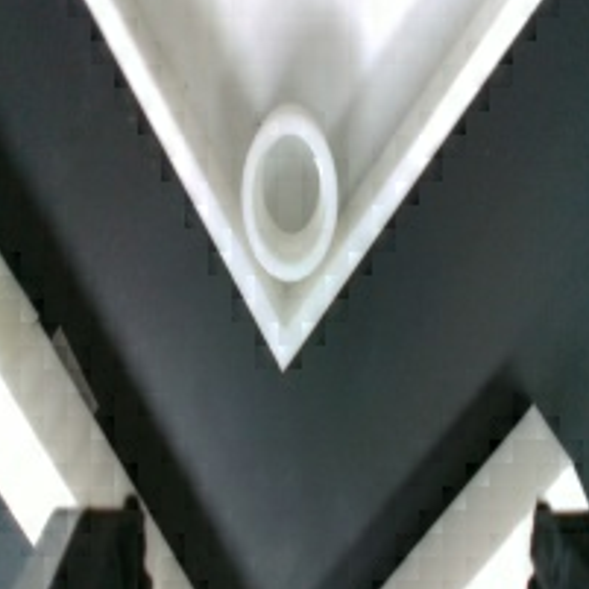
farther from camera: point (x=212, y=209) or point (x=338, y=499)? -> Point (x=338, y=499) sits farther back.
Check: point (x=464, y=317) nearer than 93 millimeters to camera? Reply YES or NO. -> NO
Give me the depth of point (x=379, y=364). -> I'd estimate 196 millimeters.
How far away from the viewer does point (x=502, y=244) sit? -> 189 millimeters.
